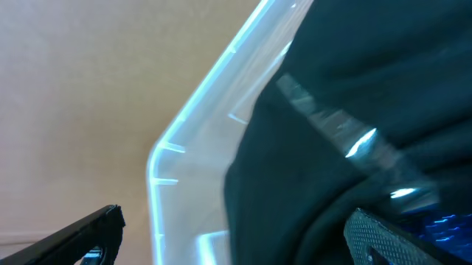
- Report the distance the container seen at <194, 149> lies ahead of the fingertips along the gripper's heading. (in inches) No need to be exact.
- 6 in
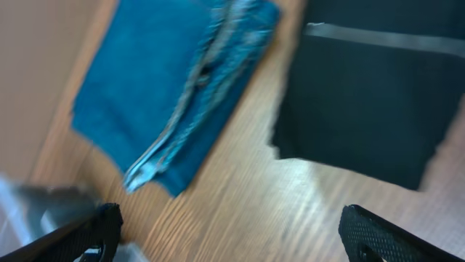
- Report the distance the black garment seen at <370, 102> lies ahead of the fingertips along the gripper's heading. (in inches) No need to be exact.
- 6 in
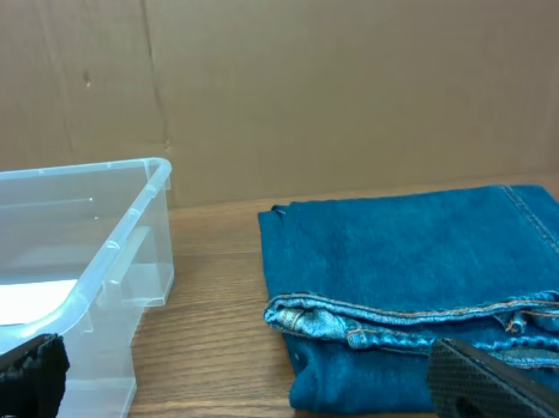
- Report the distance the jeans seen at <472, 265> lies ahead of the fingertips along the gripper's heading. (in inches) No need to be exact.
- 8 in
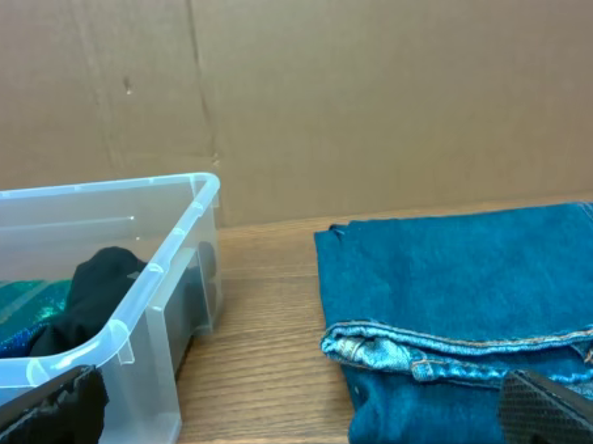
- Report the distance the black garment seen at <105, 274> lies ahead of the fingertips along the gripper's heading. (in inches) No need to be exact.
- 11 in
